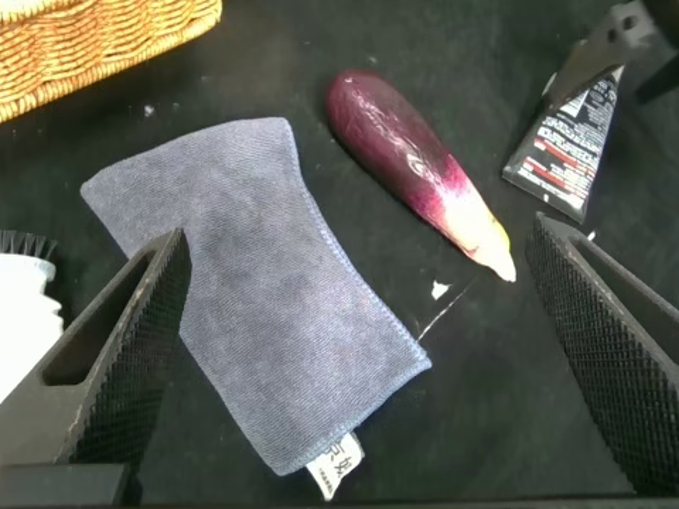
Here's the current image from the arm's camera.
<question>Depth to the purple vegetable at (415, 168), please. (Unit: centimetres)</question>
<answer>27.4</answer>
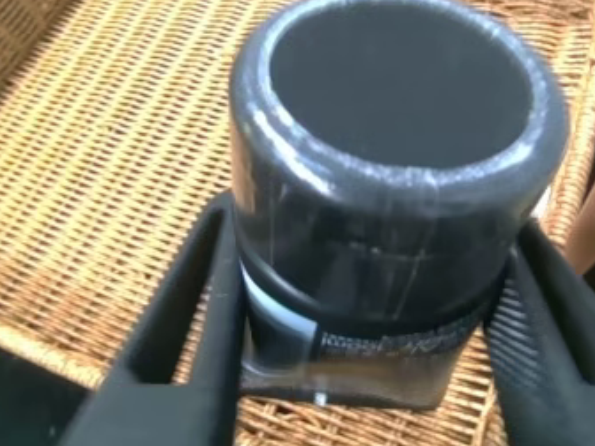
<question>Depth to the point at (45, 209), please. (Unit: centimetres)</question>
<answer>35.6</answer>
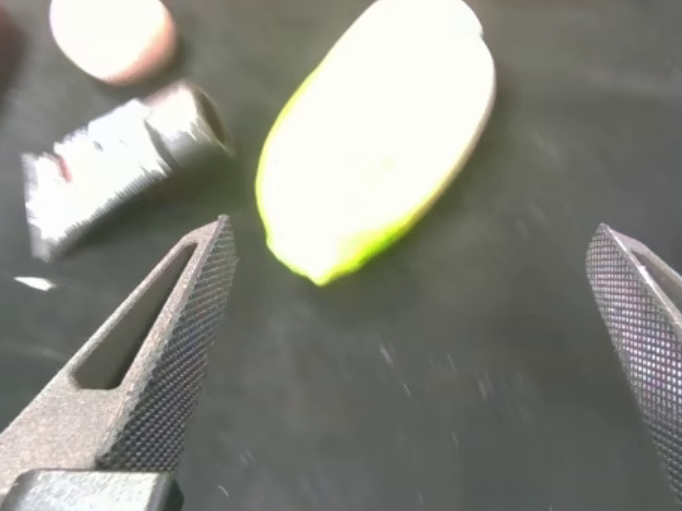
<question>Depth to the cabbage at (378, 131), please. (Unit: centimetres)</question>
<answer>24.0</answer>
